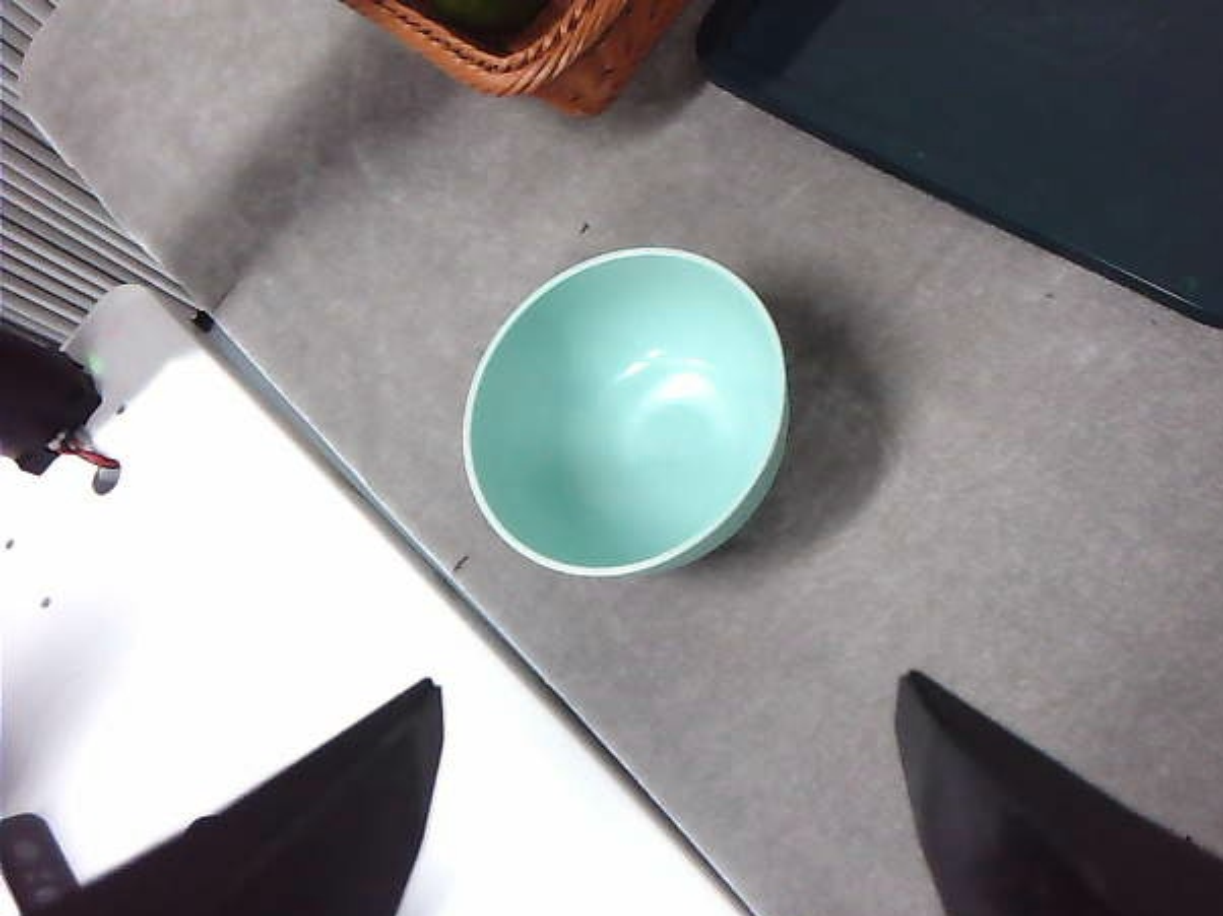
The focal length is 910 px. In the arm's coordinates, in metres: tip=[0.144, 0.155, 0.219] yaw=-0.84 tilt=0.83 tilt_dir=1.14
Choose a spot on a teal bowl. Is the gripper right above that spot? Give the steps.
Teal bowl: at (624, 411)
Going straight down, the gripper lands at: (914, 791)
Offset right in the picture ~ -0.099 m
Offset up in the picture ~ 0.146 m
Picture right, in the arm's axes = (cos(yaw), sin(yaw)) = (cos(-0.84), sin(-0.84)) = (0.667, -0.745)
Picture up, in the arm's axes = (-sin(yaw), cos(yaw)) = (0.745, 0.667)
Move = offset right * picture right + offset up * picture up = -0.099 * (0.667, -0.745) + 0.146 * (0.745, 0.667) = (0.043, 0.171) m
Target = tip + move = (0.144, 0.155) + (0.043, 0.171) = (0.187, 0.326) m
Distance to move = sqrt(0.043**2 + 0.171**2) = 0.176 m
Lined up (within 0.02 m)? 0.176 >= 0.02, so no
